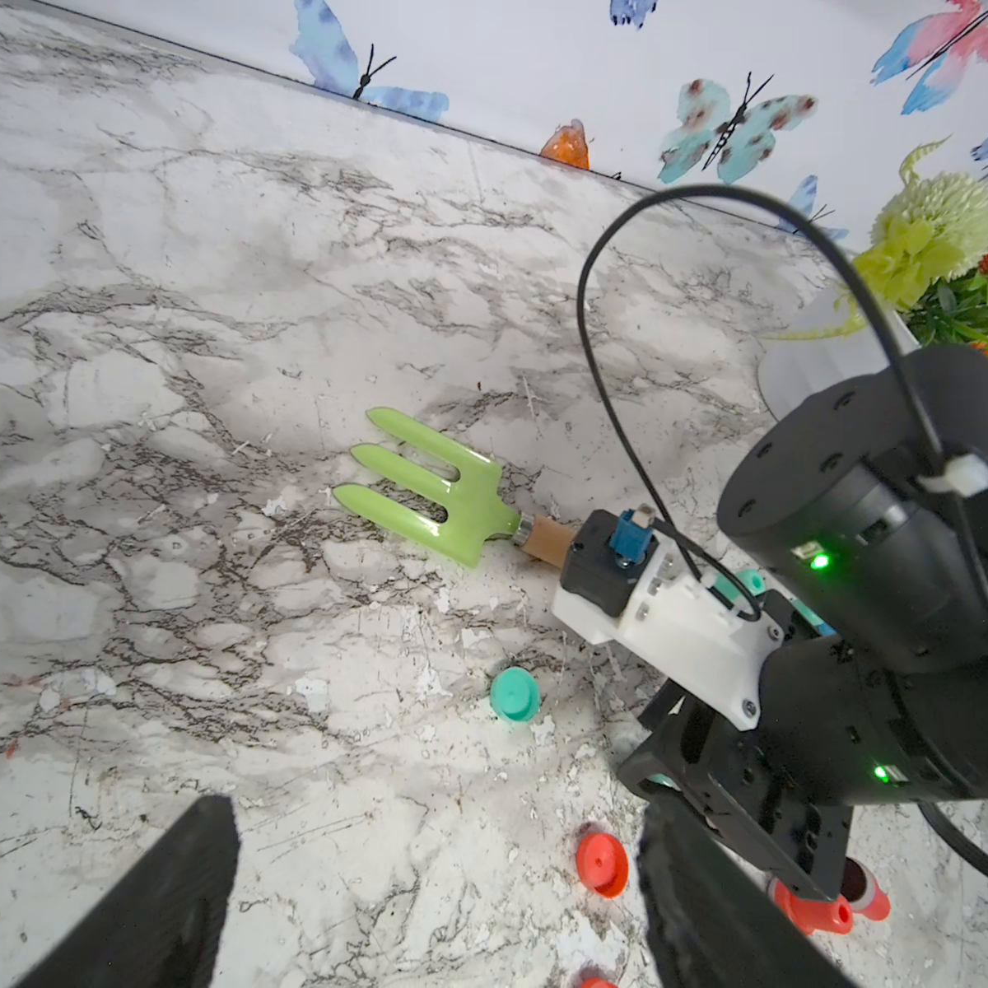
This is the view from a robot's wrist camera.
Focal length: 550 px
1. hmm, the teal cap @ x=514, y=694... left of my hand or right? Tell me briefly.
Should be right.
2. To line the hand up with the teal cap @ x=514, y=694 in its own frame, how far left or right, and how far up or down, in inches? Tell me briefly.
Shift 1.8 inches to the right and 5.2 inches down.
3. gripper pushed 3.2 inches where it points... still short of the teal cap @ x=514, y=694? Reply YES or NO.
YES
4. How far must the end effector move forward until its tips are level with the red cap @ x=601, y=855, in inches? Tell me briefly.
About 4.5 inches along the axis.
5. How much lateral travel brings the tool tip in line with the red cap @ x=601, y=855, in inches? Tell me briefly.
Close to 3.4 inches to the right.
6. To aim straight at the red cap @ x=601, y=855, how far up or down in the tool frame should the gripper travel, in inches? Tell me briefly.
Shift 7.5 inches down to line up.
